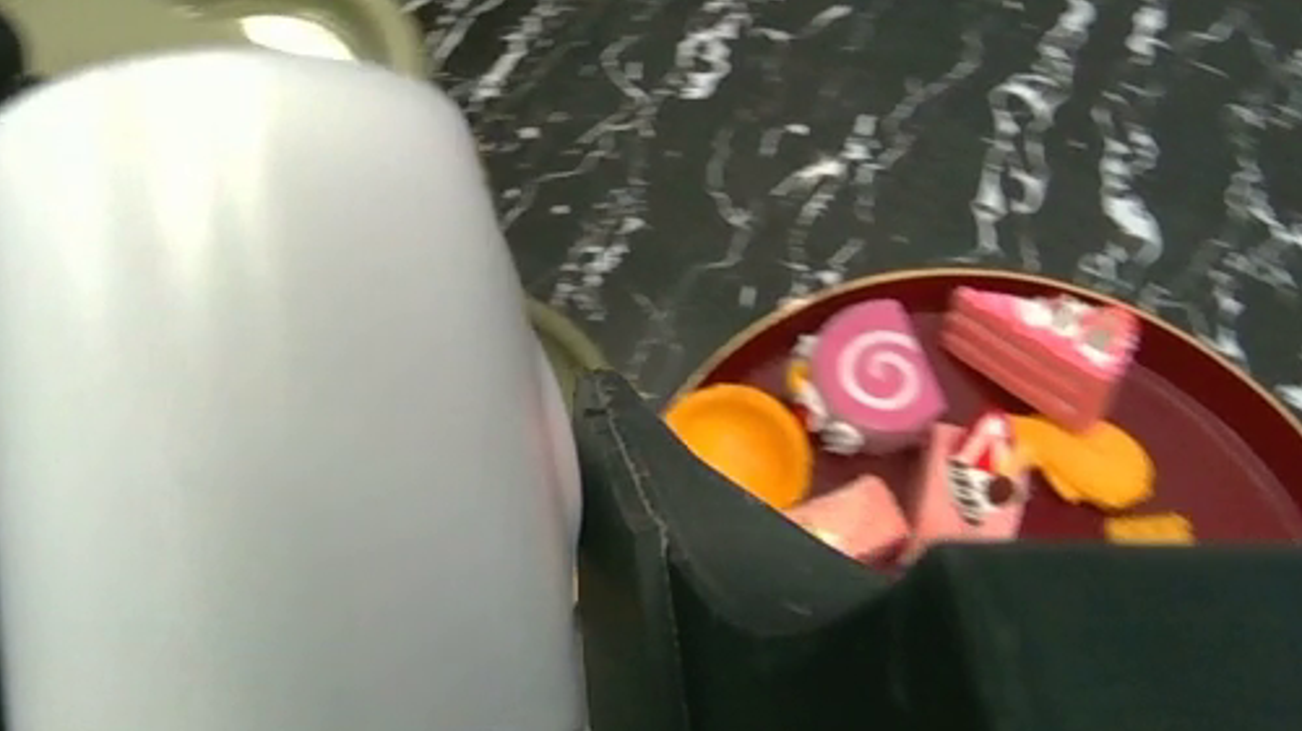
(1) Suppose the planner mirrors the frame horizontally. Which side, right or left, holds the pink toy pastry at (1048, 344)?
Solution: Left.
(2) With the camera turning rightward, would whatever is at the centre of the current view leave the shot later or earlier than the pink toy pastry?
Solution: Earlier.
